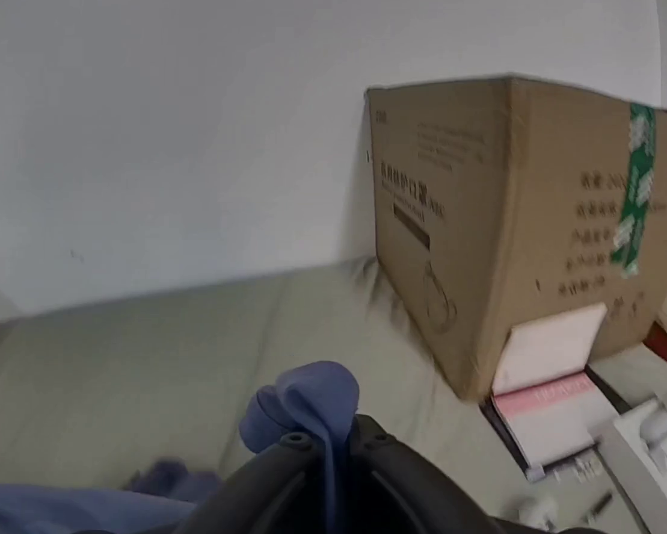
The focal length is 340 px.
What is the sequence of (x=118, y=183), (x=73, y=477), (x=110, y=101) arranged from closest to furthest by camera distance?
(x=73, y=477) → (x=110, y=101) → (x=118, y=183)

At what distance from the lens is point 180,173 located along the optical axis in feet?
2.776

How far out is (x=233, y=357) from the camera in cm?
67.4

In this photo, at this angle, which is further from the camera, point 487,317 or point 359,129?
point 359,129

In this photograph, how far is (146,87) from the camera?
2.382 feet

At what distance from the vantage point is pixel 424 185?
593mm

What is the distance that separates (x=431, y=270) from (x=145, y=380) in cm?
61.7

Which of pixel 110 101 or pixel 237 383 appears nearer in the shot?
pixel 237 383

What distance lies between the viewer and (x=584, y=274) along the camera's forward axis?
0.426 m

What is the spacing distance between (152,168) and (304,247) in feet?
1.617

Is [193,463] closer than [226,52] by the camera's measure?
Yes

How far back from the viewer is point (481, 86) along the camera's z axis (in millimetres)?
352

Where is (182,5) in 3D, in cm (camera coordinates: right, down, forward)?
(-38.1, -66.7, 64.9)

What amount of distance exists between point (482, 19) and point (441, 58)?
0.199 m

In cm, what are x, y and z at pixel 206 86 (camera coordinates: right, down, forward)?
(-32.4, -46.5, 76.2)

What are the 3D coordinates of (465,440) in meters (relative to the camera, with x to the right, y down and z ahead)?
(0.203, 0.265, 0.456)

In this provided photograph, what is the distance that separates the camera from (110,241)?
881 mm

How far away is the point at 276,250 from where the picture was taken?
99.5cm

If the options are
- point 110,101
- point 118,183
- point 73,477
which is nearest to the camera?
point 73,477

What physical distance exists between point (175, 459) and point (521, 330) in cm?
57.4

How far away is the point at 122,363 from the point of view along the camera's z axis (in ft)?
2.187

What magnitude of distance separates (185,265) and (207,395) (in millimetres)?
501

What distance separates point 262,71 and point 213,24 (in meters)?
0.185
